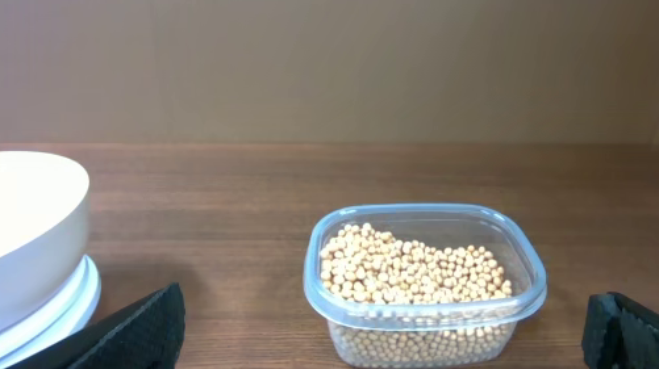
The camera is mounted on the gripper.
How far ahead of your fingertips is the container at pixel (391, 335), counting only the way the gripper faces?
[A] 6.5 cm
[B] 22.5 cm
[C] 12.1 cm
[C] 12.1 cm
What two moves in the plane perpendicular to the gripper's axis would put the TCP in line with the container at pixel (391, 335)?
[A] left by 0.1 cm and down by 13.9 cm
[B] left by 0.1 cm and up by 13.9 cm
[A] left by 0.1 cm and down by 13.9 cm
